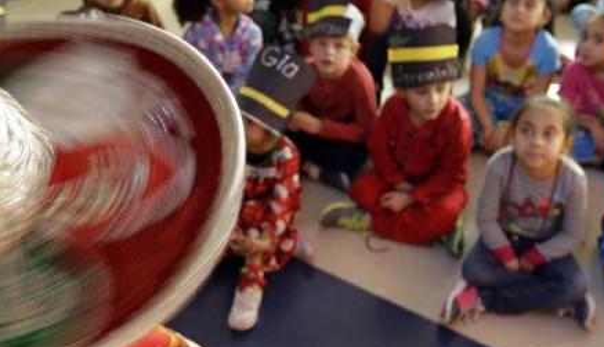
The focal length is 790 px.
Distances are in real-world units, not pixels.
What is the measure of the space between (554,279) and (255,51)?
1395 mm

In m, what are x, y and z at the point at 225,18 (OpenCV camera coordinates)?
(-0.30, -0.60, 3.07)

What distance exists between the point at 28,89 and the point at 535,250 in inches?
73.2

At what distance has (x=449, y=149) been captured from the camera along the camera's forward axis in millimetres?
2716

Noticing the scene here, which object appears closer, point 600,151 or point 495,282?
point 495,282

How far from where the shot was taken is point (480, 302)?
2.47 m

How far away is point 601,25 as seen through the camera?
2.97 metres

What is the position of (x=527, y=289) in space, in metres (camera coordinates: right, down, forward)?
(0.68, 0.35, 2.44)

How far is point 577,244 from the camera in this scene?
2.49 m

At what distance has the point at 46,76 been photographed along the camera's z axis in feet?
3.22

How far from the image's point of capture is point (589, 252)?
2753 mm

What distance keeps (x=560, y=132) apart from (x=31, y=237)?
1.89 meters

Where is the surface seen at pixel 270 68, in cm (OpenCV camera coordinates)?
(-10, -33, 248)

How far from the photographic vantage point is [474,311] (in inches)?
97.2

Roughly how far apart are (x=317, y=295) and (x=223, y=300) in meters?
0.31

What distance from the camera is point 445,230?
2738mm

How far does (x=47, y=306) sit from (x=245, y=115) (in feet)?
5.58

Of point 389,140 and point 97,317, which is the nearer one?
point 97,317

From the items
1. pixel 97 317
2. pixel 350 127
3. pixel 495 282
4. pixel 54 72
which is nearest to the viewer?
pixel 97 317

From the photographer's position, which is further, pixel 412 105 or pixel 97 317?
pixel 412 105

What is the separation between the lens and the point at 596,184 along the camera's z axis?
3105mm

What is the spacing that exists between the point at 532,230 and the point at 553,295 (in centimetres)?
21

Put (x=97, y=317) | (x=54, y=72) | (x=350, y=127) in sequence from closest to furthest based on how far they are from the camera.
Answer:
(x=97, y=317), (x=54, y=72), (x=350, y=127)
